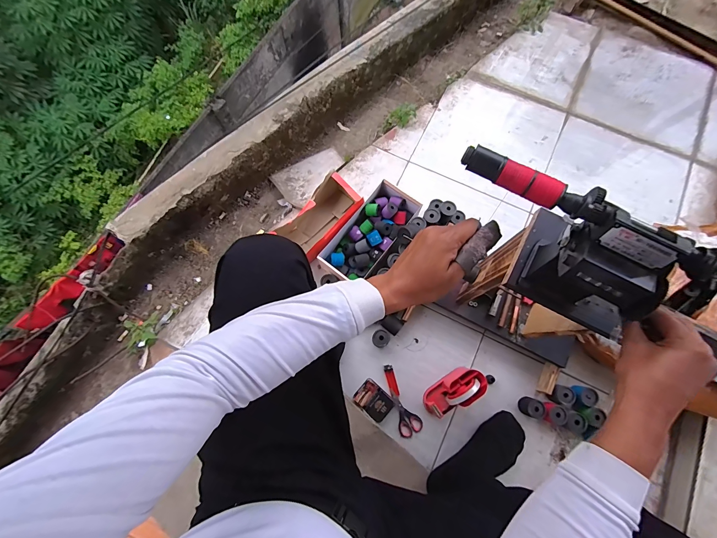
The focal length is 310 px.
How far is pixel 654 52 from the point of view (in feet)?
3.631

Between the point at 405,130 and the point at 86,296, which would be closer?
the point at 86,296

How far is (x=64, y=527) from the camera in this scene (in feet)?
0.609

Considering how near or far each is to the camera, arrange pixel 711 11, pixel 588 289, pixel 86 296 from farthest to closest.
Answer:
pixel 711 11 > pixel 86 296 > pixel 588 289

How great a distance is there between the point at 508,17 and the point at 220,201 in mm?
1259

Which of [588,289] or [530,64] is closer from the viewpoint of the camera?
[588,289]

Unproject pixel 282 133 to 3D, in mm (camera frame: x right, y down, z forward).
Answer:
(-220, -395, 915)

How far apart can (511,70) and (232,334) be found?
124.8 cm

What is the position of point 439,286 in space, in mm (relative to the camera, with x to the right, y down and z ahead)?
(101, 22, 389)

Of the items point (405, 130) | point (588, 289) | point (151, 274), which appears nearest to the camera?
point (588, 289)

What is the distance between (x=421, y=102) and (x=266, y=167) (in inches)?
23.46

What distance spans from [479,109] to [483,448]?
99.5cm

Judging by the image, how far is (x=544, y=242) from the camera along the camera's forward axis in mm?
502

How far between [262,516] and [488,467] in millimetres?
567

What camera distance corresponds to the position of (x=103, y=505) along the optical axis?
208 mm

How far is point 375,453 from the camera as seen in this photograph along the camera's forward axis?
29.75 inches

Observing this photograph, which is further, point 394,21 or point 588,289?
point 394,21

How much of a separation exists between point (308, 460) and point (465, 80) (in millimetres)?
1195

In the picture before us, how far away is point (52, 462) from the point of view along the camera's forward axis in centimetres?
20.9

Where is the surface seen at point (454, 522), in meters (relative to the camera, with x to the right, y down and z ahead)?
(0.149, 0.393, 0.487)

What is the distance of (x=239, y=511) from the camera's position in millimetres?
388

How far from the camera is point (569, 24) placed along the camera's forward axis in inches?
44.87

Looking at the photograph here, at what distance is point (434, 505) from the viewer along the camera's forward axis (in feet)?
1.745
